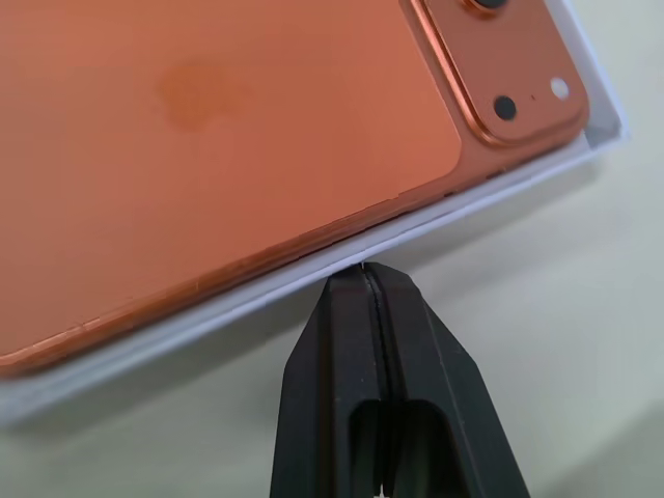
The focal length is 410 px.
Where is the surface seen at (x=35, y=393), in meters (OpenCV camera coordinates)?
(-0.055, 0.027, 0.076)

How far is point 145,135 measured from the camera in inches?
3.12

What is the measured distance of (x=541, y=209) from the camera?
0.13 meters

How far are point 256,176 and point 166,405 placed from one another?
0.06m

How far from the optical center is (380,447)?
5.9 cm

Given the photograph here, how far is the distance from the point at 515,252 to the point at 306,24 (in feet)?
0.29

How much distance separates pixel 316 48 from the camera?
88 mm

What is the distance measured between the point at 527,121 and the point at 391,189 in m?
0.04

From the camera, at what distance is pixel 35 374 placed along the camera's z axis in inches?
2.95

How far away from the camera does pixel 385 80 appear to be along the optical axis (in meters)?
0.09

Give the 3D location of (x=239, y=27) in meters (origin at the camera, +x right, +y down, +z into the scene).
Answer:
(-0.018, -0.047, 0.086)

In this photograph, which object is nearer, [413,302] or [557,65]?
[413,302]

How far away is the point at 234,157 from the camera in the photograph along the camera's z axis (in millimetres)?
82

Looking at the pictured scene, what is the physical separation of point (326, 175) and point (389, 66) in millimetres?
31

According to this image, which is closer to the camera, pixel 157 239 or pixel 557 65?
pixel 157 239

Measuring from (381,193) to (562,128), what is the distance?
5.6cm

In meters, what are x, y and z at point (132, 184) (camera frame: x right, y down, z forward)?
(-0.037, -0.012, 0.077)

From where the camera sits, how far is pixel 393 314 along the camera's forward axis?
7.0 centimetres

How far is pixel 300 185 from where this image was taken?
0.08m

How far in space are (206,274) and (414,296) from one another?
0.04m
